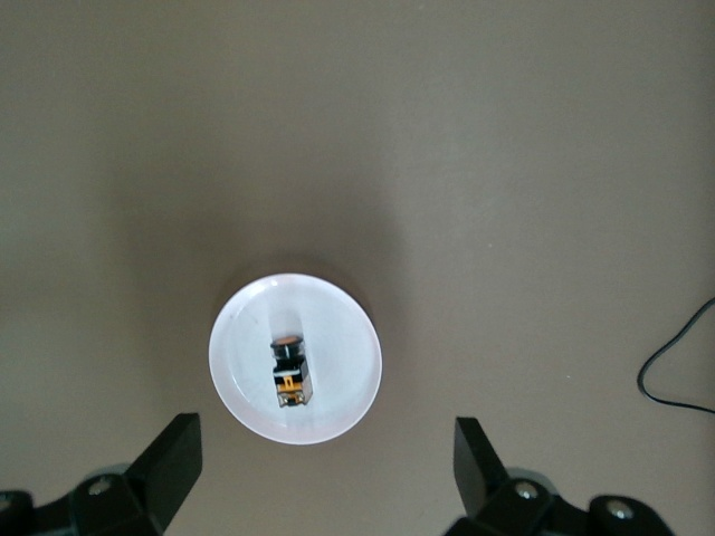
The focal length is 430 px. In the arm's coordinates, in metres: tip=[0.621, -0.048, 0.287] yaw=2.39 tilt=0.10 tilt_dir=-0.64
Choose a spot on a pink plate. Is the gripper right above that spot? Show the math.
Pink plate: pixel (240, 369)
Where the gripper would land: (375, 291)
Gap right in the picture: about -0.149 m
Gap up in the picture: about -0.087 m
Picture right, in the arm's axes = (cos(yaw), sin(yaw)) = (cos(2.39), sin(2.39)) = (-0.731, 0.683)
Picture up, in the arm's axes = (-sin(yaw), cos(yaw)) = (-0.683, -0.731)
Move = gap right * picture right + gap up * picture up = -0.149 * (-0.731, 0.683) + (-0.087) * (-0.683, -0.731) = (0.168, -0.038) m
Target = tip + move = (0.621, -0.048) + (0.168, -0.038) = (0.789, -0.086) m
Distance to move = sqrt(0.168^2 + (-0.038)^2) = 0.172 m
Lined up (within 0.02 m)? 0.172 >= 0.02, so no
